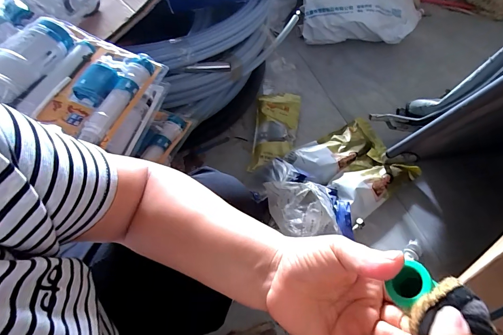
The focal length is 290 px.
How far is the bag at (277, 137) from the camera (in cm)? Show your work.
Edge pixels: (264, 95), (253, 171)
True size ≈ 26.2 cm
Size in pixels = √((264 − 253)² + (171 − 95)²) = 77 px
Depth = focal length × true size ÷ size in pixels = 290 × 26.2 ÷ 77 = 98.7 cm
